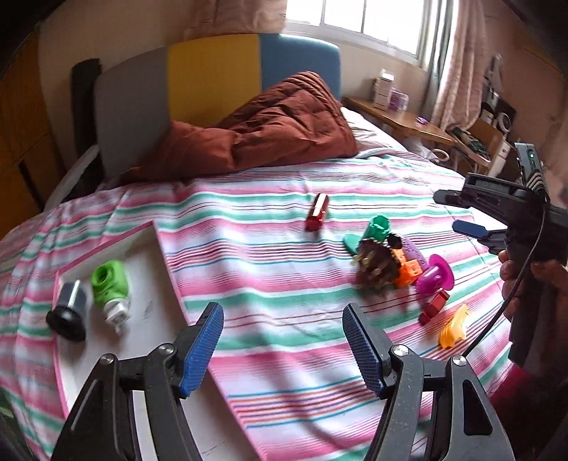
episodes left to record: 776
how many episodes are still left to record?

there are 776 episodes left to record.

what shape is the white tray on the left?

rectangular with raised edges

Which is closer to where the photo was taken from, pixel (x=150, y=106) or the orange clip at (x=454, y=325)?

The orange clip at (x=454, y=325)

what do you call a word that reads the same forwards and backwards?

a palindrome

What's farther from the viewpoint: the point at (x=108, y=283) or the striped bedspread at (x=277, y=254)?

The striped bedspread

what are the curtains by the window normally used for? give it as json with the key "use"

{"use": "blocking light and giving privacy"}

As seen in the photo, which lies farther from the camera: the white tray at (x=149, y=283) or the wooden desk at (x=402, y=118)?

The wooden desk

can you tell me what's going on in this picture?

a bedroom with small colorful objects scattered on a striped bedspread, a white tray holding a couple more, and black grippers with blue pads reaching in.

